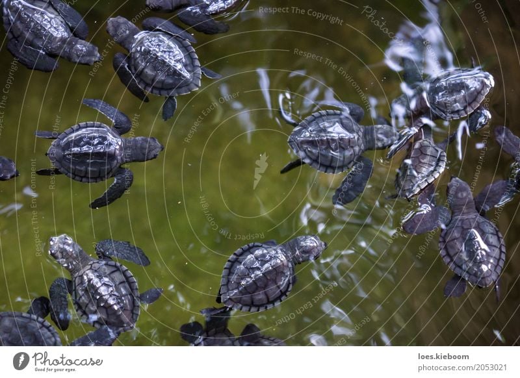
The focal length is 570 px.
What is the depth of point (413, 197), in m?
0.339
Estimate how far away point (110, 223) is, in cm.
34.6
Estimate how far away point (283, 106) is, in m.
0.345
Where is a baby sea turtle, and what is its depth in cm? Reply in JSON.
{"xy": [99, 152], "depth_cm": 32.3}
